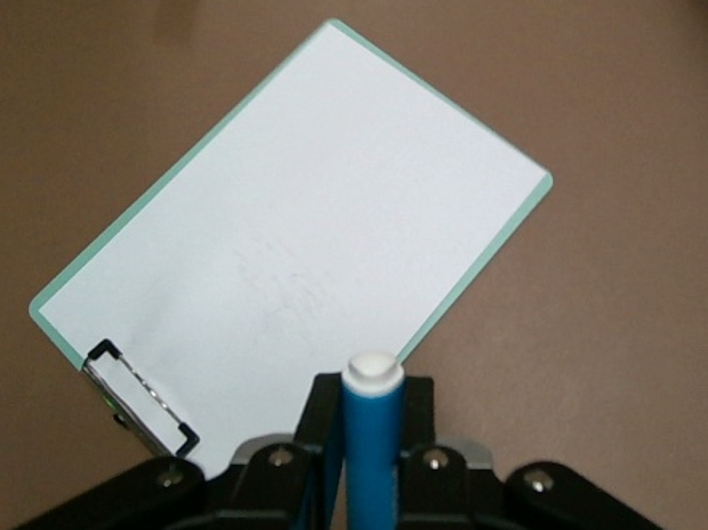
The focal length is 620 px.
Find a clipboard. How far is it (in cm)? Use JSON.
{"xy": [315, 235], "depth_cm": 42.8}
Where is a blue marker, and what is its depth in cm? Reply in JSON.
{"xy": [373, 375], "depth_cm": 14.4}
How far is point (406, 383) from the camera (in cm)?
14.9
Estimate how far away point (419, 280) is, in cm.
41.2
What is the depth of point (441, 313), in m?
0.403
